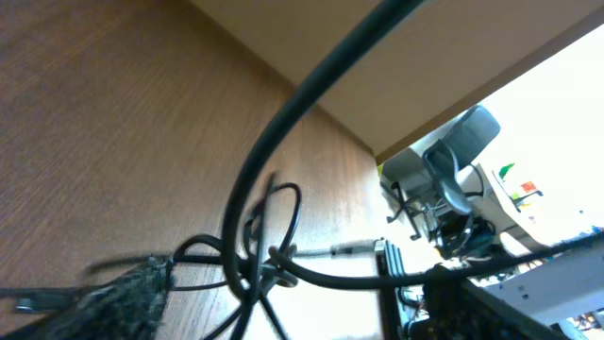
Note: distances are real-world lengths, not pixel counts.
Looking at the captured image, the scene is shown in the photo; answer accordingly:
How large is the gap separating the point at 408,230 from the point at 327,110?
2451mm

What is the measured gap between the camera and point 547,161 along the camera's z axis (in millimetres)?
2472

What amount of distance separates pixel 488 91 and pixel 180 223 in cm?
74.8

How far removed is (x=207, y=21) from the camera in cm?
67.1

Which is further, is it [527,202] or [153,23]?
[527,202]

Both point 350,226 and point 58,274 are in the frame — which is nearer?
point 58,274

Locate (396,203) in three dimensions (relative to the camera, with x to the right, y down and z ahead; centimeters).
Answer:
(94.2, 32.9, 306.5)

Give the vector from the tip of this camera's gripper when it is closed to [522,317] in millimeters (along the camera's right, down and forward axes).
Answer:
(47, -3, -31)

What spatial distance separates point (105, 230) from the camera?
302 mm

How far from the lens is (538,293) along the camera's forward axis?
34.1 centimetres

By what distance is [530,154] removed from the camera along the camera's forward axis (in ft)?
8.13

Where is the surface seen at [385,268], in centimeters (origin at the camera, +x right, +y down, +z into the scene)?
(16.2, 19.1, 59.6)

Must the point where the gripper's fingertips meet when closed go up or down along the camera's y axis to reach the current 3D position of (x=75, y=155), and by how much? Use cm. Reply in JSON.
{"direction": "up", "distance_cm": 5.0}

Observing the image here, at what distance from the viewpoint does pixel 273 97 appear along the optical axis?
679mm

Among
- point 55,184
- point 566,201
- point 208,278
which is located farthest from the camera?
point 566,201

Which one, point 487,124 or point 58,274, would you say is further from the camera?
point 487,124

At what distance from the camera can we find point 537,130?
2342 mm

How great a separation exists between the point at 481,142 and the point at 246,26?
7.796ft

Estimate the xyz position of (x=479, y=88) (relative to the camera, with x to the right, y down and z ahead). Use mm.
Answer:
(438, -203, 751)

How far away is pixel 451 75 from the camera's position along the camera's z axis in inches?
29.05

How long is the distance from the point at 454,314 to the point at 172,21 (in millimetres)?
659

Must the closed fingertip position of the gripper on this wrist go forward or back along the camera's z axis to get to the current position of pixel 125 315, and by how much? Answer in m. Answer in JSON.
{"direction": "back", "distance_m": 0.022}

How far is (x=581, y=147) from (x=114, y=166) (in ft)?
10.13

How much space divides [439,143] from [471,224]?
817 mm

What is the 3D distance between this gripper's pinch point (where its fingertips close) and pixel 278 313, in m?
0.33

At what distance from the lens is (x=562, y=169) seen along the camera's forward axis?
2.47 m

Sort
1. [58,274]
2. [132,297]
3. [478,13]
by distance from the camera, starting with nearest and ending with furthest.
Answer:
[132,297] < [58,274] < [478,13]
